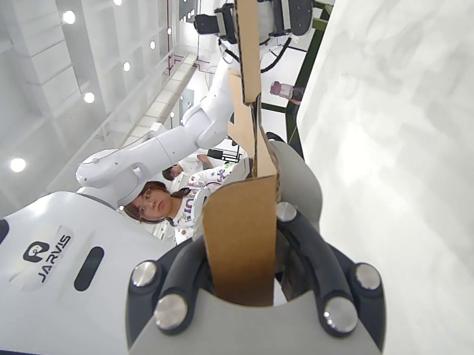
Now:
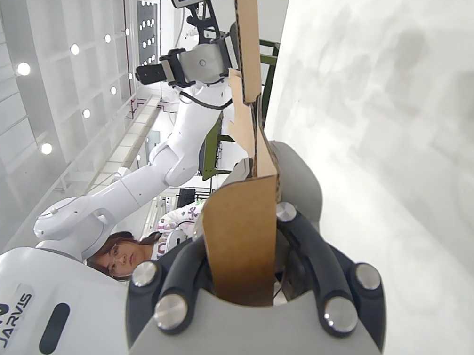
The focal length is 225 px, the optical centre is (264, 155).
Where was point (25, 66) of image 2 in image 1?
[71, 14]
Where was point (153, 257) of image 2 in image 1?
[179, 214]
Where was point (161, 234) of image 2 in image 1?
[190, 190]
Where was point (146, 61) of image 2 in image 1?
[185, 16]
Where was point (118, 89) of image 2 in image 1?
[157, 43]
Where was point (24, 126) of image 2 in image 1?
[69, 74]
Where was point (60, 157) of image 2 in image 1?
[101, 107]
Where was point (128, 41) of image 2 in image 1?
out of view
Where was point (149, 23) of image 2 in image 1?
out of view
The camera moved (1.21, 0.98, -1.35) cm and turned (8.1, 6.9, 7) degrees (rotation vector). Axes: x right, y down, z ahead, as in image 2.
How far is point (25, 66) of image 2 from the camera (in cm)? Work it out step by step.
Same point in image 1: (71, 14)
Lens distortion: too large to triangulate
Depth by eye ≈ 374.2 cm
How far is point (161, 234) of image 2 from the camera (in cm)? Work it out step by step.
Same point in image 1: (190, 190)
Lens distortion: small
Corrected for the turn = (190, 190) rotated by (-8.1, -6.9, -7) degrees = (163, 238)
Shift in y = 238 − 234 = 4 px, too small to triangulate
Depth by eye ≈ 99.0 cm
